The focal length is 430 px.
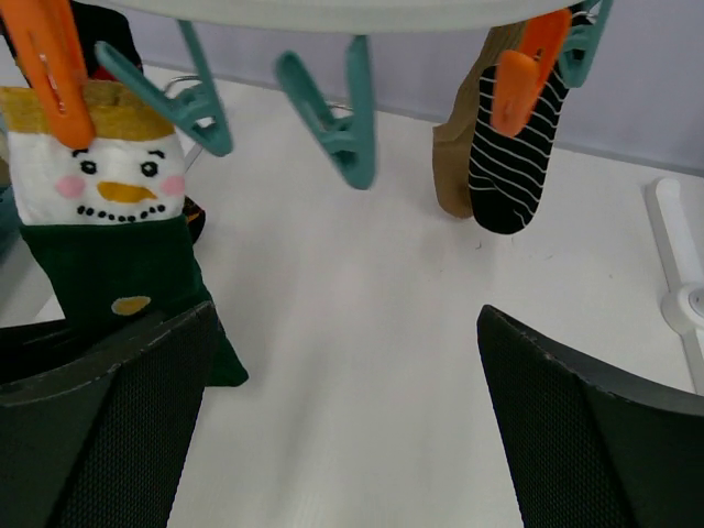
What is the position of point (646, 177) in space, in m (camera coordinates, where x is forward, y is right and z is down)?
(0.566, 0.388, -0.114)

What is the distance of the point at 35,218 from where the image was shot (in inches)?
6.93

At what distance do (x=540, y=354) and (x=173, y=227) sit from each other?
0.164m

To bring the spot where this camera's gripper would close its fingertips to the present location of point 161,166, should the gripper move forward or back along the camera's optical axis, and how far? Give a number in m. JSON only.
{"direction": "forward", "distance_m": 0.031}

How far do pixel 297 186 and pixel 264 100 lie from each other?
171 mm

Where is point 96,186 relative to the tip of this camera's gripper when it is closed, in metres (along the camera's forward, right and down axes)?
(0.027, -0.103, -0.050)

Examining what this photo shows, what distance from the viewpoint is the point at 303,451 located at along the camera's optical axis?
1.202 feet

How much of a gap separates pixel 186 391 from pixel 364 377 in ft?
0.968

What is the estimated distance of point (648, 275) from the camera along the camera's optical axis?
0.483 m

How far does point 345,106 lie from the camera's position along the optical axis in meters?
0.612

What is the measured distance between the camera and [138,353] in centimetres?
9.7

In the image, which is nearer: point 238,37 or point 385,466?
point 385,466

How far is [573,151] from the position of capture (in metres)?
0.592

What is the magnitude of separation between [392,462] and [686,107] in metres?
0.558

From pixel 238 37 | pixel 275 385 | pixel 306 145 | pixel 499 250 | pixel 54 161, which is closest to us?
pixel 54 161

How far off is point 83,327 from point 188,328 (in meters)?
0.120

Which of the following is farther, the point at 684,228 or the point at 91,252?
the point at 684,228

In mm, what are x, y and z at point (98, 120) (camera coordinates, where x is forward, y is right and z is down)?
(166, -99, -55)

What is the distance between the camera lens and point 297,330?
426 millimetres

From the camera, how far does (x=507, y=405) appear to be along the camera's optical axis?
12.2cm

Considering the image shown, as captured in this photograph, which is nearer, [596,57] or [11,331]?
[11,331]

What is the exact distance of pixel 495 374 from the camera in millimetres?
132

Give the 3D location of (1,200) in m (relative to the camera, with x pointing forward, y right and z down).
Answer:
(0.409, -0.338, -0.060)

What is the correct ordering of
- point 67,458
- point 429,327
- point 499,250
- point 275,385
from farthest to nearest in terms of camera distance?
point 499,250 > point 429,327 > point 275,385 > point 67,458

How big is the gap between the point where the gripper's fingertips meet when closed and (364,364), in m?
0.273

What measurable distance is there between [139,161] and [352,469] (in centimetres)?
29.7

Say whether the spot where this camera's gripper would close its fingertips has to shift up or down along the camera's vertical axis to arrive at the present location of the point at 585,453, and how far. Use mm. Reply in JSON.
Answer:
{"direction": "down", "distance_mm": 18}
